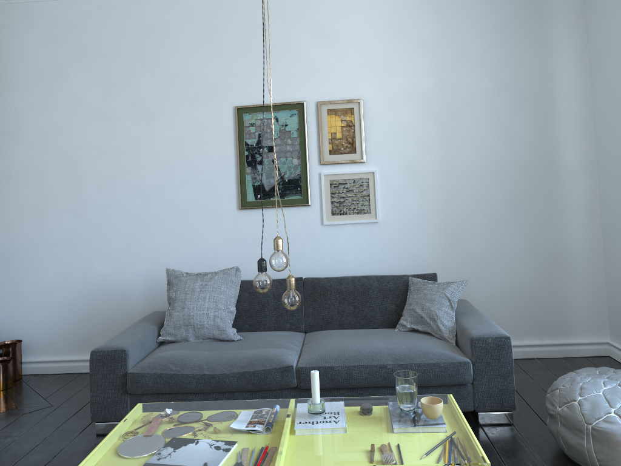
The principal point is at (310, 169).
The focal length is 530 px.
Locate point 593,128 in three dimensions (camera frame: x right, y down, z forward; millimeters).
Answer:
(2157, -308, 4071)

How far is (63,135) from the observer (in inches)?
169

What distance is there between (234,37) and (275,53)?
345 millimetres

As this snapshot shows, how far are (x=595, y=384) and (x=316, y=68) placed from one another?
280 centimetres

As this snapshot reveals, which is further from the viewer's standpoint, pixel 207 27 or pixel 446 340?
pixel 207 27

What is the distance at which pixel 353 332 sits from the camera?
3.52 m

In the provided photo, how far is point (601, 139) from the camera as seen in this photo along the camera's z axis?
13.0ft

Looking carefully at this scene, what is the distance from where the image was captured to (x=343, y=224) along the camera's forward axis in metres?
4.14

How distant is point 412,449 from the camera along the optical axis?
10509 mm

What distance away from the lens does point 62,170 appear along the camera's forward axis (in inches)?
169

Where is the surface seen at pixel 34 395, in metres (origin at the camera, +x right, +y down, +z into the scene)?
(-1.92, 1.58, 3.72)

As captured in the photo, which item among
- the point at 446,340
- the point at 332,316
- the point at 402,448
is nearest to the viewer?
the point at 446,340

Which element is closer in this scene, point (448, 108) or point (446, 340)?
point (446, 340)

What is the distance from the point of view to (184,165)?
4.23m

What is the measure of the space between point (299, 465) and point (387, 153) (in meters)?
8.46

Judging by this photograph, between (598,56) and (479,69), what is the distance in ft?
2.77

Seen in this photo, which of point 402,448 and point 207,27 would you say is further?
point 402,448

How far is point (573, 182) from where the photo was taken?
4061 mm

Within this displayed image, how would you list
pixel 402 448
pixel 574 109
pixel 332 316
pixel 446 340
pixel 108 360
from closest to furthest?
pixel 108 360 → pixel 446 340 → pixel 332 316 → pixel 574 109 → pixel 402 448

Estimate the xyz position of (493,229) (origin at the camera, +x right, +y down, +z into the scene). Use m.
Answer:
(1.40, 0.46, 4.08)

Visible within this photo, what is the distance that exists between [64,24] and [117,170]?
1.27 m

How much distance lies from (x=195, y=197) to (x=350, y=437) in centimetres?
858

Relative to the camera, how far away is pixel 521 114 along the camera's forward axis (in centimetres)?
411
